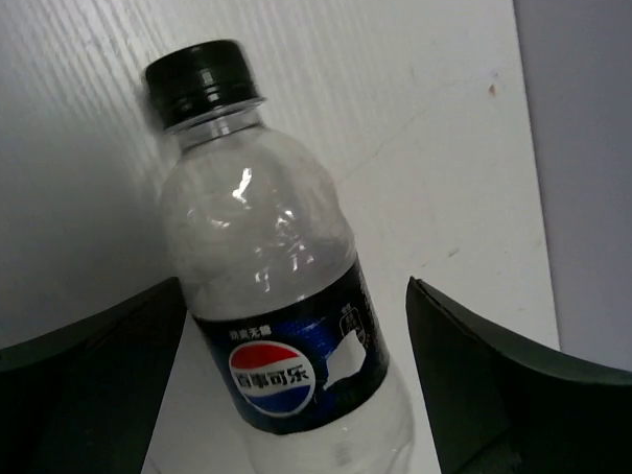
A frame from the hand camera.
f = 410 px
Which has the larger depth value, the black cap located at x=201, y=84 or the spot at x=472, y=368?
The black cap located at x=201, y=84 is further.

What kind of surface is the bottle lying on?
A plain whitish surface

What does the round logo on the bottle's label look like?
Red, white and blue with Chinese characters

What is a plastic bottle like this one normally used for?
It is normally used to hold a drink.

what depth is the spot at x=324, y=324 at
Round it.
About 0.11 m.

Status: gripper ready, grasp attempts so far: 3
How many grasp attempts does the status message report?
3 attempts

